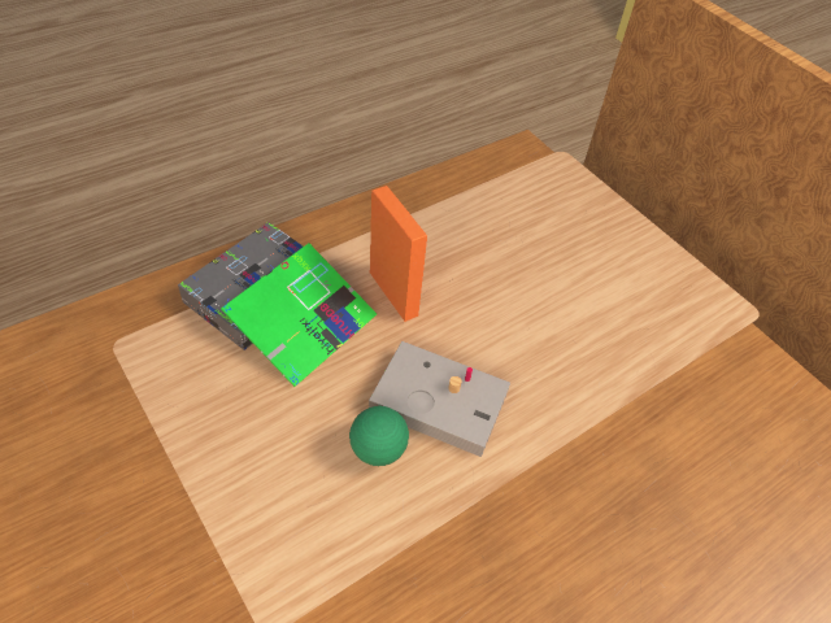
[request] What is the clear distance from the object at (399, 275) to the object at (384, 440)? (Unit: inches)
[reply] 5
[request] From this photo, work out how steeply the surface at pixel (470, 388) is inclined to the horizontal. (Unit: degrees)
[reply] 0
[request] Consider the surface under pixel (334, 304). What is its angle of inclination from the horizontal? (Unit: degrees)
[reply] 22
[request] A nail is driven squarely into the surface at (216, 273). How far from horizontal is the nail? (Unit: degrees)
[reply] 90
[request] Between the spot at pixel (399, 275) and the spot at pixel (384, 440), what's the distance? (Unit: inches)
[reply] 8
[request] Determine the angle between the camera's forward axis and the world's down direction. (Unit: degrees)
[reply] 39
